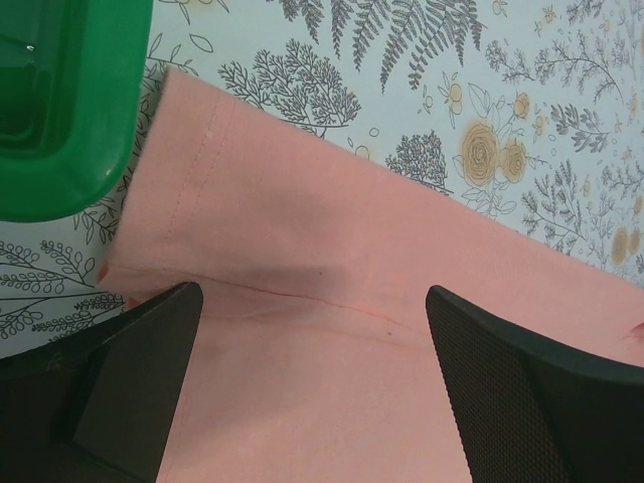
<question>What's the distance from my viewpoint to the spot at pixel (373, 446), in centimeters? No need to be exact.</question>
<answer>23 centimeters.</answer>
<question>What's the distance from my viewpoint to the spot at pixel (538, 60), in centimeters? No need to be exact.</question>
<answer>27 centimeters.</answer>
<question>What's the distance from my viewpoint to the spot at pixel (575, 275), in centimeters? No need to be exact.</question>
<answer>32 centimeters.</answer>
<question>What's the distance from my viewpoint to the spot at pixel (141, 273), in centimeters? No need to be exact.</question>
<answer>14 centimeters.</answer>
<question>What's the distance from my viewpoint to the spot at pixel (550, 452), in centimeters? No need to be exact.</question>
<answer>7 centimeters.</answer>
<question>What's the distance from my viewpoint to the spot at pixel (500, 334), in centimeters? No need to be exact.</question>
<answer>9 centimeters.</answer>
